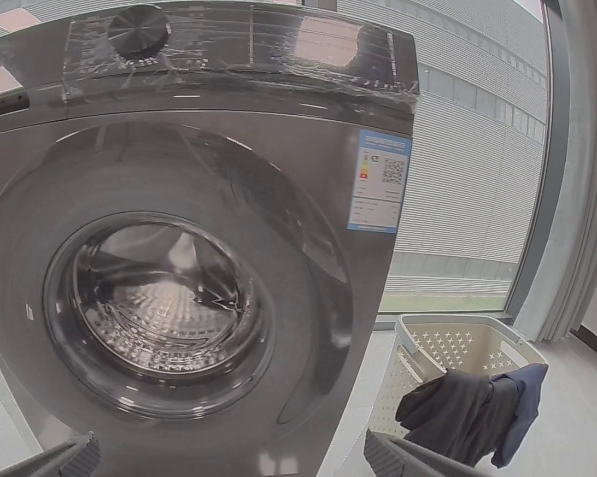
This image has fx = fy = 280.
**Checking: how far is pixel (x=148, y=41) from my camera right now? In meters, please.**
0.225 meters.

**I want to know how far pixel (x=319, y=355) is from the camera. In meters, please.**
0.376 meters.

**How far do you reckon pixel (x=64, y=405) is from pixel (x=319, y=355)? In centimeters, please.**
39.2 centimeters.

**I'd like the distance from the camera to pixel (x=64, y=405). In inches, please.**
10.8 inches.

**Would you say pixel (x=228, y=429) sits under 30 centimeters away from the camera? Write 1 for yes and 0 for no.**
0

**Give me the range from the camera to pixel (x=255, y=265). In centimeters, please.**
31.2 centimeters.

